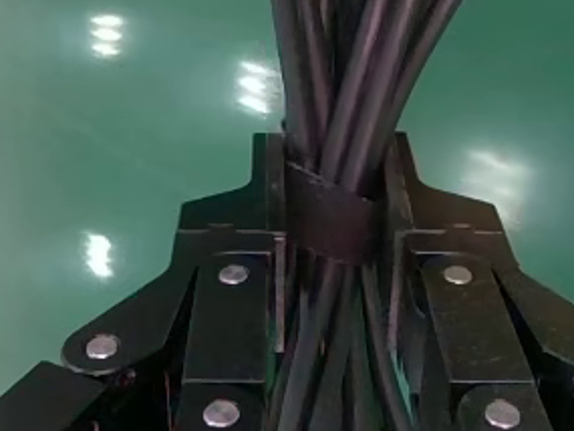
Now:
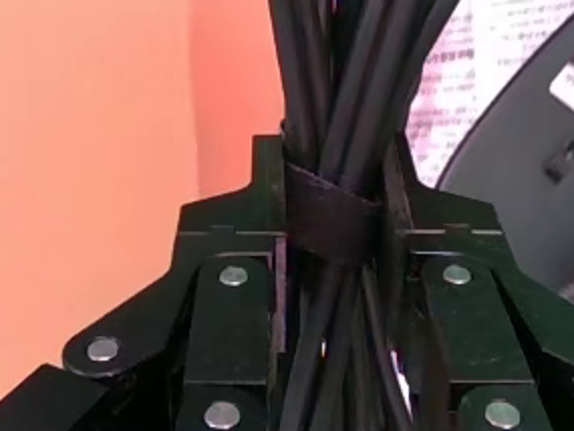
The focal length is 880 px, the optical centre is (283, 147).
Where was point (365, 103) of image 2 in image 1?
moved
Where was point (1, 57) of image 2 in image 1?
out of view
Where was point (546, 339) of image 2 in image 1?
on the gripper
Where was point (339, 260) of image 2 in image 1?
moved
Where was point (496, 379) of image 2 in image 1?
on the gripper
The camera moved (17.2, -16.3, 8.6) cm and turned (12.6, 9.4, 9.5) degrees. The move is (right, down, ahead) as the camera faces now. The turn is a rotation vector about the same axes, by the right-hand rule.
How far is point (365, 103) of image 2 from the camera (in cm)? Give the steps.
Same point in image 1: it moved, so can't triangulate
Depth by eye: about 14.8 cm
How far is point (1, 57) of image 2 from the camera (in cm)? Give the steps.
Same point in image 1: out of view, so can't triangulate
Depth by eye: about 39.0 cm
